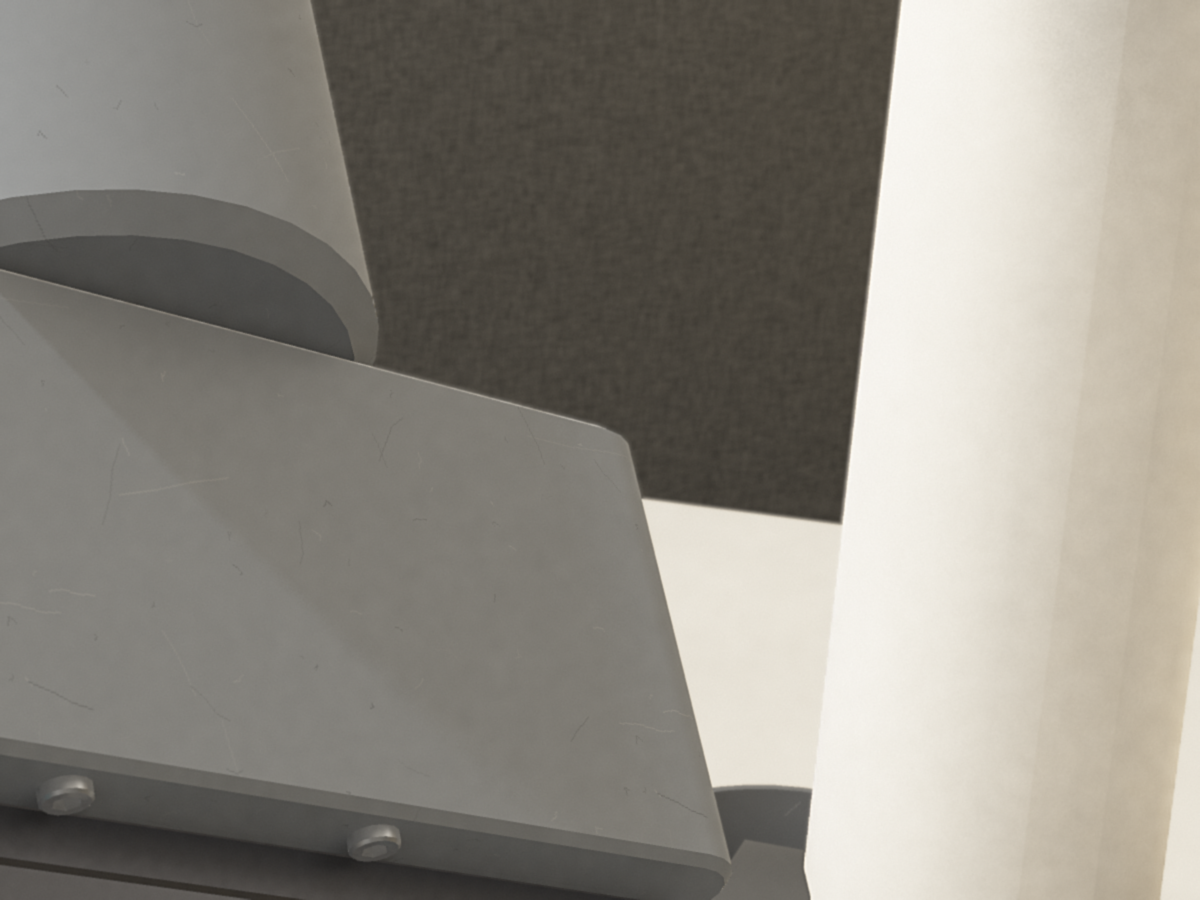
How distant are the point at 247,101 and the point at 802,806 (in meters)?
0.72

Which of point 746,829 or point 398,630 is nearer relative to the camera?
point 398,630

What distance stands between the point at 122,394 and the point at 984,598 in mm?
325

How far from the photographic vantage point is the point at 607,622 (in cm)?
37.1

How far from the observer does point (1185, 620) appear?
662mm

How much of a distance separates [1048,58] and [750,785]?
0.46 m

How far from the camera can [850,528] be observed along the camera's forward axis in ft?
2.20

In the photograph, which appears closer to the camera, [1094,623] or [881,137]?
[1094,623]

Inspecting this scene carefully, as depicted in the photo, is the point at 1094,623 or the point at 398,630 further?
the point at 1094,623

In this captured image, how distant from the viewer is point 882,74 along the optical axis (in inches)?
149.40

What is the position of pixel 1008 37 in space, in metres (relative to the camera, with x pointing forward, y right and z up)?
(0.631, 0.069, 0.070)

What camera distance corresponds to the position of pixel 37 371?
33.5cm

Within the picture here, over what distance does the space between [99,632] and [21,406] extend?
0.02m

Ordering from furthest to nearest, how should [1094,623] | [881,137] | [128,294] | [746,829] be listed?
[881,137]
[746,829]
[1094,623]
[128,294]

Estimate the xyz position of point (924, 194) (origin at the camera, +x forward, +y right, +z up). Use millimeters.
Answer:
(645, 56, 44)

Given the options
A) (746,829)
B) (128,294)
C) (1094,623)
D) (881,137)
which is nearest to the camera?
(128,294)

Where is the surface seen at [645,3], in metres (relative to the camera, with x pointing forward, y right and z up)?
(3.639, 0.045, 0.438)

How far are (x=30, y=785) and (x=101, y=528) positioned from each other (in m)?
0.03

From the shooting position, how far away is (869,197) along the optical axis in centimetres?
383.6

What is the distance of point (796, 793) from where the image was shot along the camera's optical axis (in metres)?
1.05

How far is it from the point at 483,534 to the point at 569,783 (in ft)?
0.09

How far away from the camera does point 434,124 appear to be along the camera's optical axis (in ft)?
11.72

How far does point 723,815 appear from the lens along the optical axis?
1.05 metres
